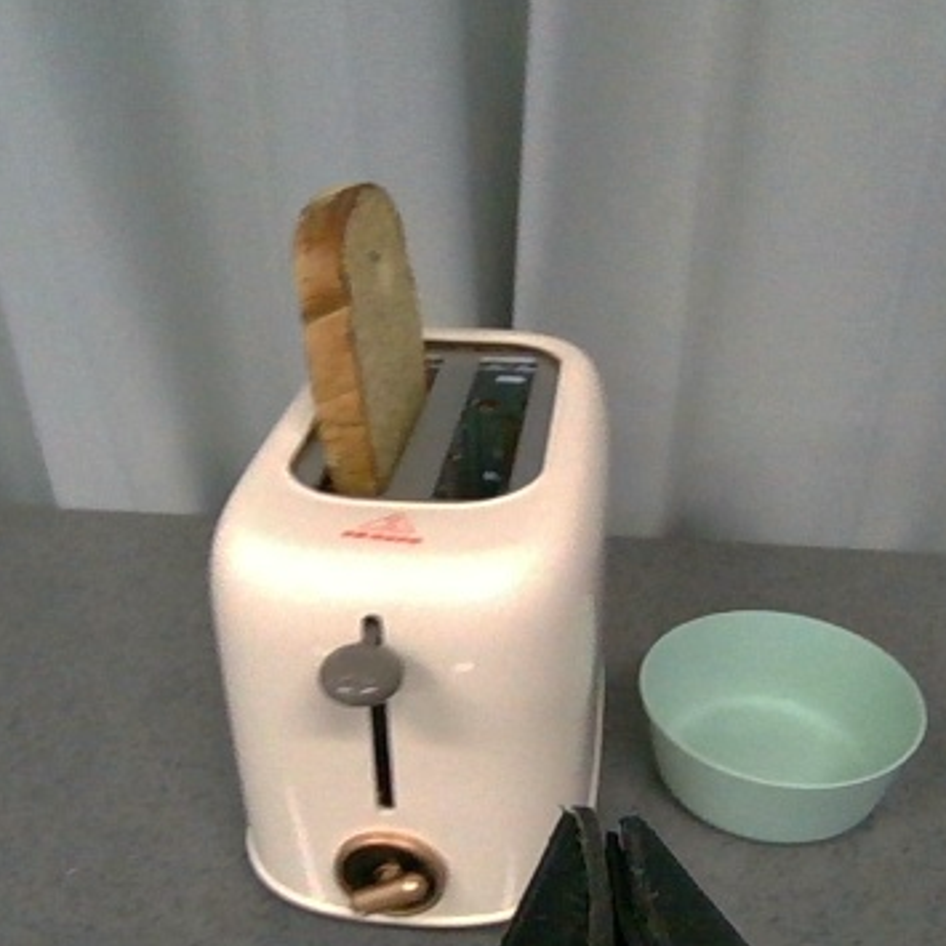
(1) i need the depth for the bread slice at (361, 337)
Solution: That's 35.4 cm.
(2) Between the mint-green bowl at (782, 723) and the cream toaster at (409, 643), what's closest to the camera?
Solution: I'd say the cream toaster.
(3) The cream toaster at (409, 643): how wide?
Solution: I'd say 12.3 cm.
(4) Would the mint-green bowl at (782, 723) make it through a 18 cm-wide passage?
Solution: yes
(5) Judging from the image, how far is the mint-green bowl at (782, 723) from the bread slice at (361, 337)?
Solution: Roughly 27.5 cm in a straight line.
